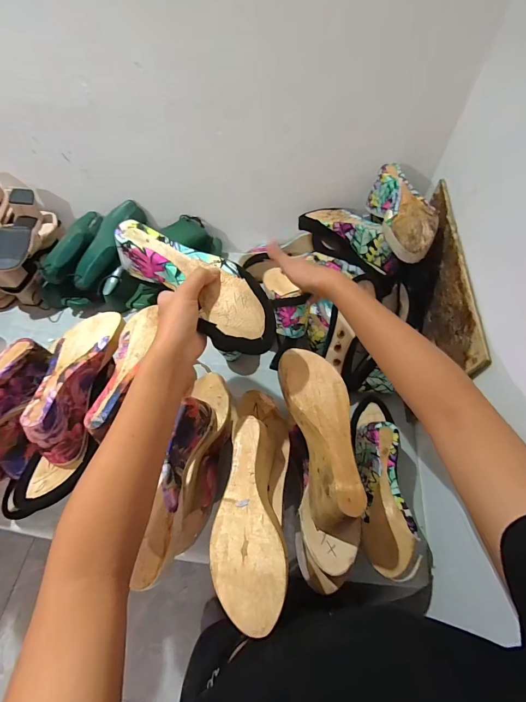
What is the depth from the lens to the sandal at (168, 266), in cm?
38.4
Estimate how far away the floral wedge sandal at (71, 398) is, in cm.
47.7
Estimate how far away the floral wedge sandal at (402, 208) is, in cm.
56.9
